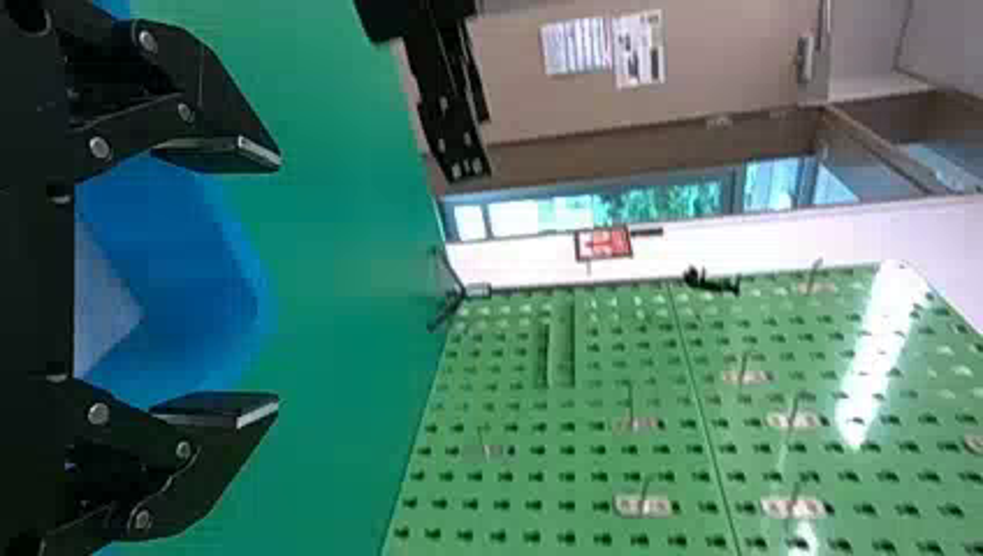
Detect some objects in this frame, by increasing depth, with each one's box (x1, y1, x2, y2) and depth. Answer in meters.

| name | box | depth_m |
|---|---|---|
| metal pegboard hook | [614, 473, 672, 519] | 0.726 |
| green perforated board | [385, 262, 983, 556] | 0.799 |
| metal pegboard hook | [614, 380, 658, 433] | 0.850 |
| red sign | [575, 227, 633, 262] | 1.607 |
| white paper sheet | [612, 9, 665, 88] | 2.268 |
| white paper sheet | [540, 16, 612, 76] | 2.315 |

